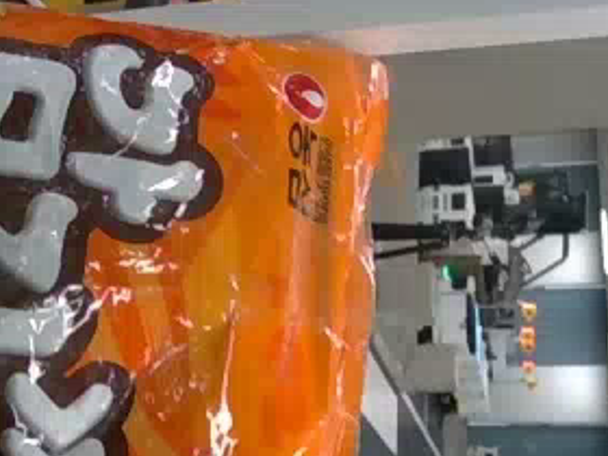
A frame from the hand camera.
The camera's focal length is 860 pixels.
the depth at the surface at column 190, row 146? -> 7.9in or so.
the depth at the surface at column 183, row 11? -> 10.2in or so.
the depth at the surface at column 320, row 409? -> 7.8in or so.
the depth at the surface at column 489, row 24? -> 9.5in or so.
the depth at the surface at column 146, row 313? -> 7.2in or so.
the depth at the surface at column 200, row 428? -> 7.3in or so.
